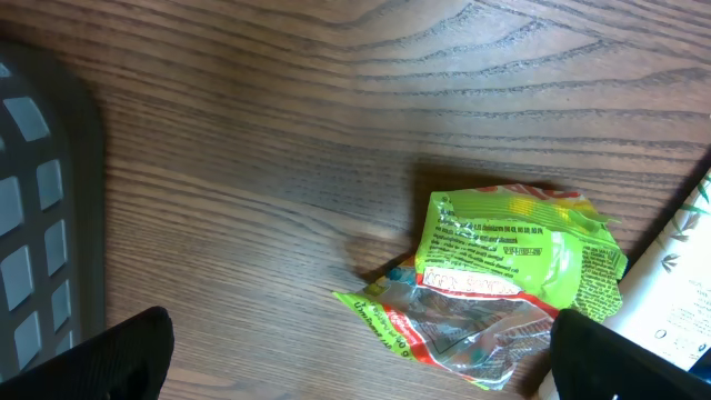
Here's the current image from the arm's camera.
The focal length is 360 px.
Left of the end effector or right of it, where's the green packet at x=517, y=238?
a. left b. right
b.
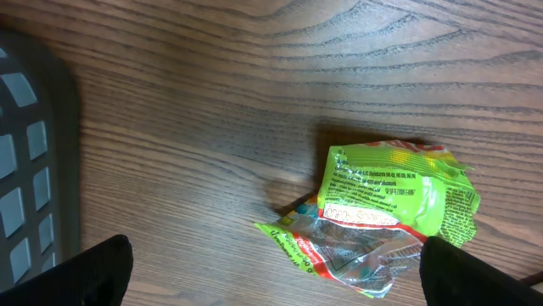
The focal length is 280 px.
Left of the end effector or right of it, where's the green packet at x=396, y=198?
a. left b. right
b.
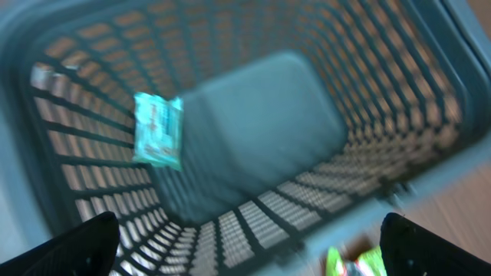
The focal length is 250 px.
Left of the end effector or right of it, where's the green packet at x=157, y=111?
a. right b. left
b.
